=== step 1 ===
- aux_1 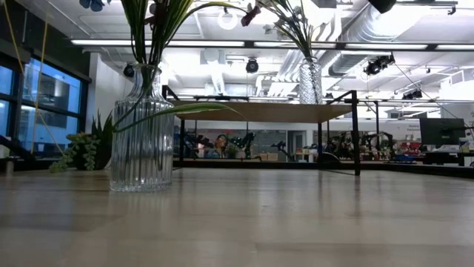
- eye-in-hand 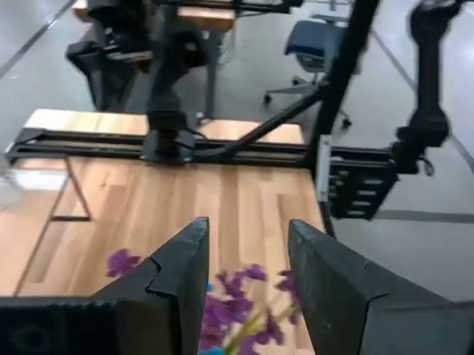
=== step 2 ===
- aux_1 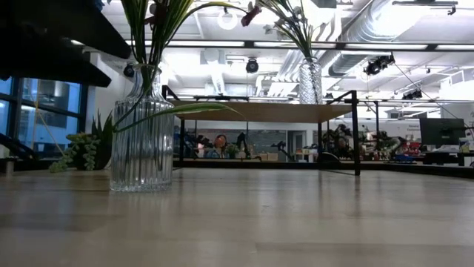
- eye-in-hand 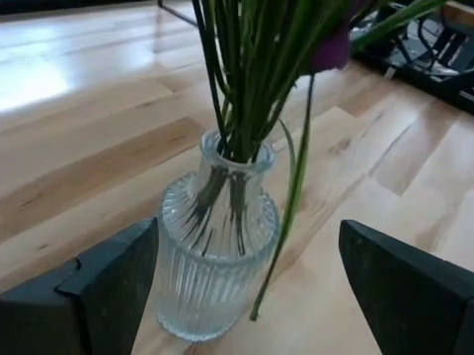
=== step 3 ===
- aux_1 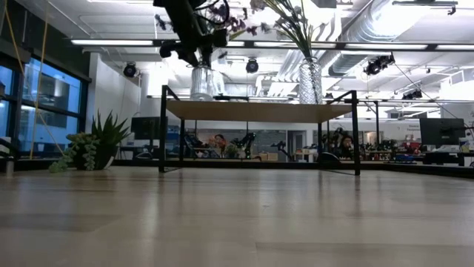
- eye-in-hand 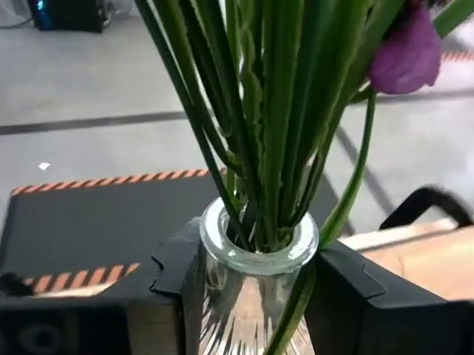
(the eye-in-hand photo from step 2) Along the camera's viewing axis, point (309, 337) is 20.5 cm out.
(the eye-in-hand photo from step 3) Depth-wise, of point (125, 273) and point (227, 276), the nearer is point (227, 276).
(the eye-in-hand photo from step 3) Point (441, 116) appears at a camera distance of 214.2 cm.
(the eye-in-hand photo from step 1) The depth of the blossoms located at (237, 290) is 58.2 cm.
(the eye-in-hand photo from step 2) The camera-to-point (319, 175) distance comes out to 32.7 cm.
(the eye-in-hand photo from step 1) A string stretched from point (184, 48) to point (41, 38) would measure 329.3 cm.
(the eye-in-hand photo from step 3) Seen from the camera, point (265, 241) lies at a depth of 8.4 cm.
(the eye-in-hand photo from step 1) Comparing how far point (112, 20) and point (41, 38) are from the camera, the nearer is point (112, 20).
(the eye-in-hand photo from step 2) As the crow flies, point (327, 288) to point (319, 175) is 12.5 cm.
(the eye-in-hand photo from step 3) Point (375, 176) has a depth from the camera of 172.6 cm.
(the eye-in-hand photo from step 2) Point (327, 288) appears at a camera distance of 23.4 cm.
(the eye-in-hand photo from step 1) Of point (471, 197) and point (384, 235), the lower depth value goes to point (384, 235).
